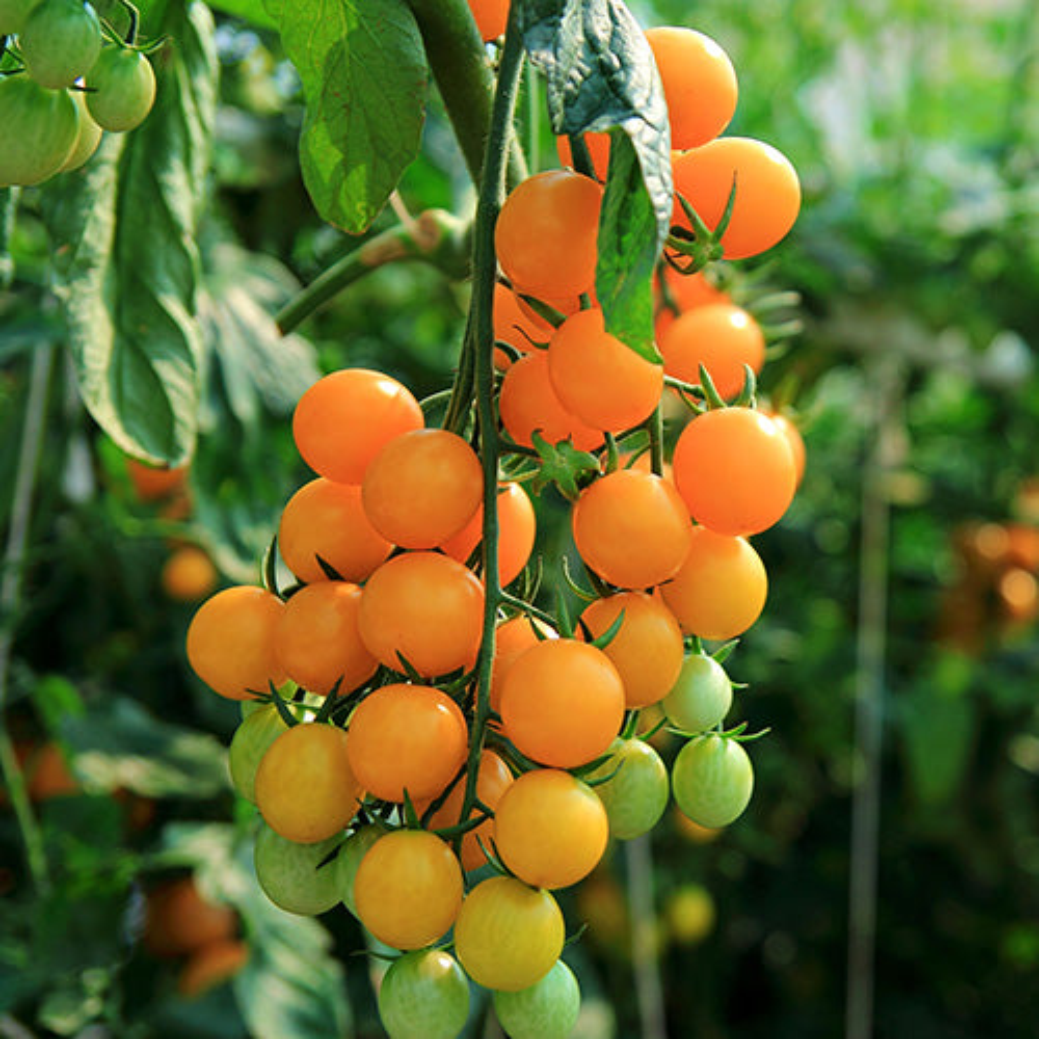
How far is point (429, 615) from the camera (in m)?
0.292
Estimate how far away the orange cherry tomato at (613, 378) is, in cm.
28.7
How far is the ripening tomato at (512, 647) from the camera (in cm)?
32.0
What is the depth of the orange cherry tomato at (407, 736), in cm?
28.5
